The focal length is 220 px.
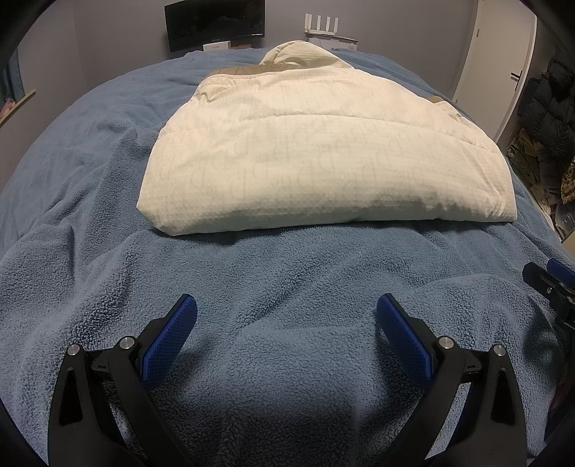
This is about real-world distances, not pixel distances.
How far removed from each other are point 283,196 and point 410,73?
0.70 meters

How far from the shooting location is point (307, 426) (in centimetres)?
8.2

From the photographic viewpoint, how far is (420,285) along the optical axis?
14.7 cm

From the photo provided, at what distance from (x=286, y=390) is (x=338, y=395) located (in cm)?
2.7

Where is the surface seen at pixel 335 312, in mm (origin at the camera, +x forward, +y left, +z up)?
(134, -31, -49)

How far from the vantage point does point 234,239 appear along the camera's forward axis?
6.81 inches

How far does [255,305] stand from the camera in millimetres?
135

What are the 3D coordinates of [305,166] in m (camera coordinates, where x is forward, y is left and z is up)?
(0.170, -0.014, 0.055)

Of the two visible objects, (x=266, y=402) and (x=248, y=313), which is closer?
(x=266, y=402)

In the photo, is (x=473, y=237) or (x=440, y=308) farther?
(x=473, y=237)

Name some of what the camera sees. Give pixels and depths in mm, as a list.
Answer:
- cream quilted padded jacket (323, 158): 172 mm
- blue fleece-covered bed (288, 273): 151 mm

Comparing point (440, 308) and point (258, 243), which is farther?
point (258, 243)

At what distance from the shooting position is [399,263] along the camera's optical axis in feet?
0.52

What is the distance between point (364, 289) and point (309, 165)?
10.3 centimetres

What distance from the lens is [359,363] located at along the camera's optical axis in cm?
10.2

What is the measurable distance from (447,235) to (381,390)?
0.528ft

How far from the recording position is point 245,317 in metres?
0.13

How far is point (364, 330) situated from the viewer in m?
0.12
